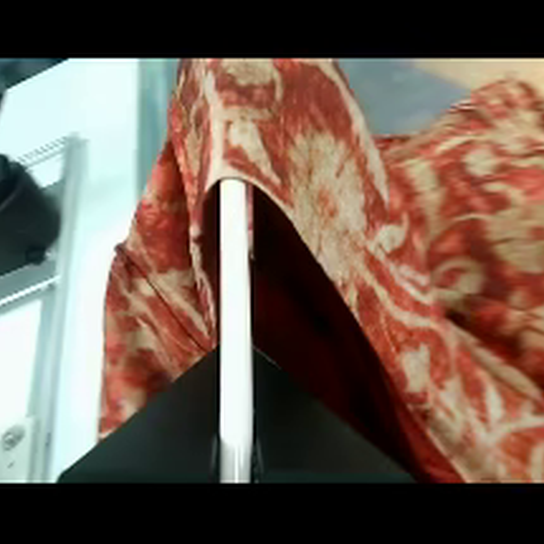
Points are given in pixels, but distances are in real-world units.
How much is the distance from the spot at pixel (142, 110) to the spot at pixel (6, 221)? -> approx. 28.2 centimeters
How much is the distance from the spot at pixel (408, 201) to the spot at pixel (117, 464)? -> approx. 32.9 centimeters
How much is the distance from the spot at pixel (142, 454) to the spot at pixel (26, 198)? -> approx. 57.1 centimeters
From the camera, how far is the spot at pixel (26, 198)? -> approx. 60.7 centimeters
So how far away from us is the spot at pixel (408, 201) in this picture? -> approx. 39.5 centimeters
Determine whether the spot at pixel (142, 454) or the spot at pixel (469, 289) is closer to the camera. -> the spot at pixel (142, 454)
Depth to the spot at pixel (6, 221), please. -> approx. 59.2 centimeters
